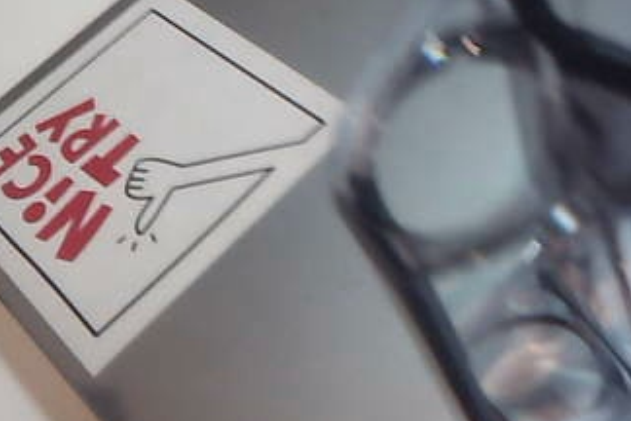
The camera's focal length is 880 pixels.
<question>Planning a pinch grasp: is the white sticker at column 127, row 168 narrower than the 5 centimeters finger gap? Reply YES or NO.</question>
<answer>NO.</answer>
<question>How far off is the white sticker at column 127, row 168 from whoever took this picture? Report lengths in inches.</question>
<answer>9.3 inches.</answer>
